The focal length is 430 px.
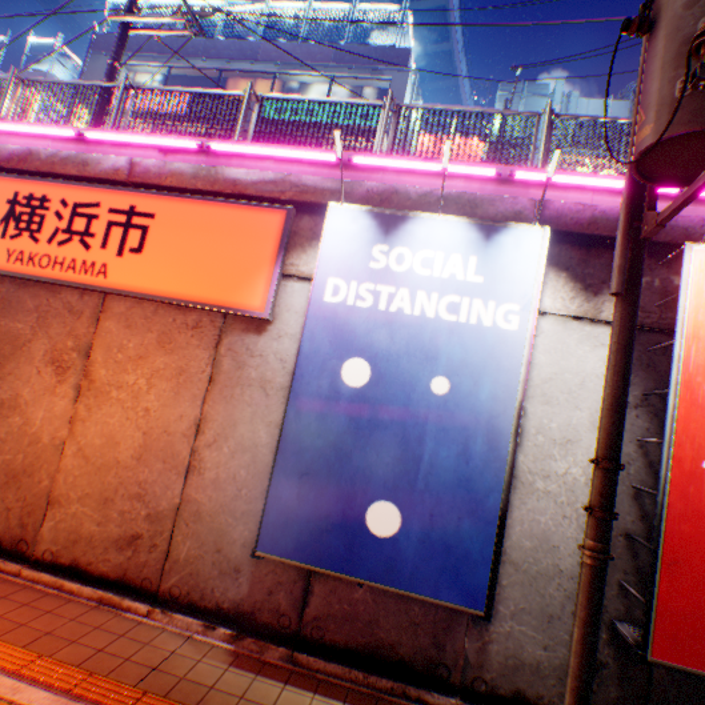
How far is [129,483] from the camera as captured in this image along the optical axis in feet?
20.2

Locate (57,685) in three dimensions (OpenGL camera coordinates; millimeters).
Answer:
(-2858, -3246, -4237)

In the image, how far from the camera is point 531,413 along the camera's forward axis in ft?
17.3

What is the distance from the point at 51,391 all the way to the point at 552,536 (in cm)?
731

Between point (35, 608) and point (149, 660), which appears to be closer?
point (149, 660)

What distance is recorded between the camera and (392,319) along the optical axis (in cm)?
511

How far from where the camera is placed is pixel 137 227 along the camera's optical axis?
21.7ft

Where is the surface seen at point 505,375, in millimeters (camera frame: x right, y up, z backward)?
(1743, -258, -4764)

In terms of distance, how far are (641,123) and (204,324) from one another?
5560 mm

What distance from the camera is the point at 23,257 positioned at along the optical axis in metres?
6.92

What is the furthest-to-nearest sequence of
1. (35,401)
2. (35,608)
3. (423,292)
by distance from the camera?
1. (35,401)
2. (35,608)
3. (423,292)

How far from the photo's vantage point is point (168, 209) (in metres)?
6.56

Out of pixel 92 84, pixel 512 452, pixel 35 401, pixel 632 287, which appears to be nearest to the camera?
pixel 632 287

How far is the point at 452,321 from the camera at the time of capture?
497cm

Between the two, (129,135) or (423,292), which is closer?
(423,292)

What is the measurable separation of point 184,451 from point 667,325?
6511mm

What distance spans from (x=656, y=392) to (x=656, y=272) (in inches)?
62.1

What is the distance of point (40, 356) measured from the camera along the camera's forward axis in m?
6.75

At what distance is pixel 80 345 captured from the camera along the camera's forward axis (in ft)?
21.8

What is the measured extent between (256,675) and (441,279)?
5058 millimetres

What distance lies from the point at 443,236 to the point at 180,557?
5436mm

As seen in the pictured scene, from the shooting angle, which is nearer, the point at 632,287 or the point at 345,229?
the point at 632,287

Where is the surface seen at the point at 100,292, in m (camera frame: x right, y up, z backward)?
(-3.85, 0.92, -6.71)
